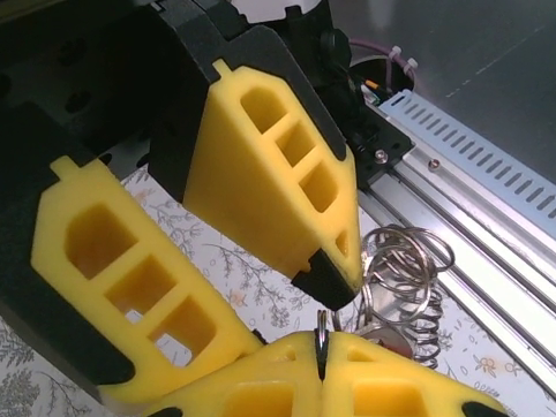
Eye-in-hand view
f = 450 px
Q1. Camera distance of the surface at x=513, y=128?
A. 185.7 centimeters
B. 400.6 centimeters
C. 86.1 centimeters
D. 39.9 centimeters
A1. D. 39.9 centimeters

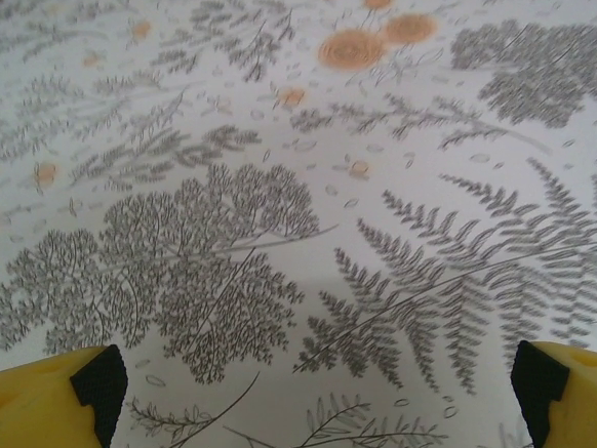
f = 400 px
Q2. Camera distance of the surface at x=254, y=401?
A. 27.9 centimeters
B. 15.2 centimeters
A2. B. 15.2 centimeters

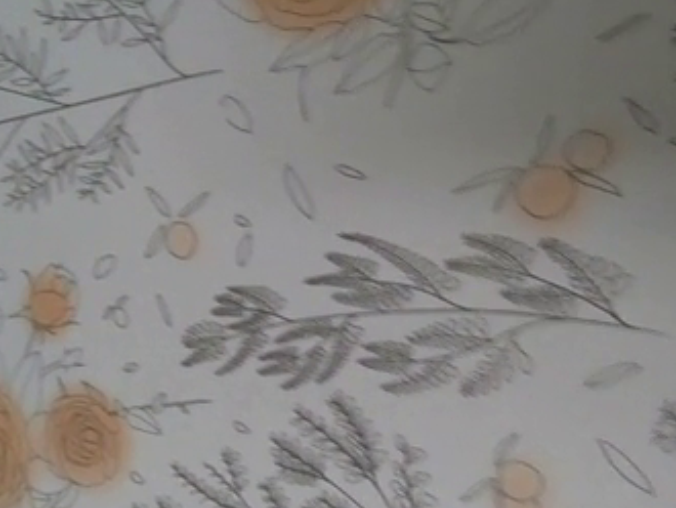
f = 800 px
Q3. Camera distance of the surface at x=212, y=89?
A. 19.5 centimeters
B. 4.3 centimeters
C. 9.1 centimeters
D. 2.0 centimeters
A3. A. 19.5 centimeters

